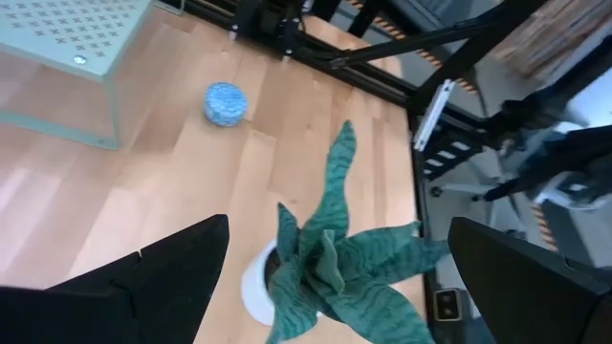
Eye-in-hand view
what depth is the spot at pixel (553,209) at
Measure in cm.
234 centimetres.
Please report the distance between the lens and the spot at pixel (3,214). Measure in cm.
31 centimetres.
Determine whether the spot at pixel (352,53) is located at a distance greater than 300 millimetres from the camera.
Yes.
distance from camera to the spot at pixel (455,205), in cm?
190 centimetres.
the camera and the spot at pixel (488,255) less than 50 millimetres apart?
No.
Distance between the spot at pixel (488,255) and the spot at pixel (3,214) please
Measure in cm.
43 centimetres.
